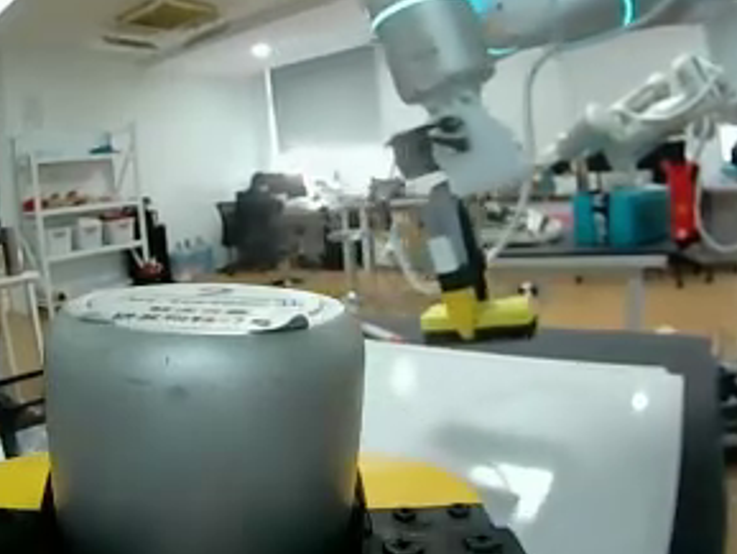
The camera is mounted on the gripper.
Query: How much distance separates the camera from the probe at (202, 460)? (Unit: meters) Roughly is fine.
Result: 0.07
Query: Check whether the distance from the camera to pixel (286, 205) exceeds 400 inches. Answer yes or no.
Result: No.
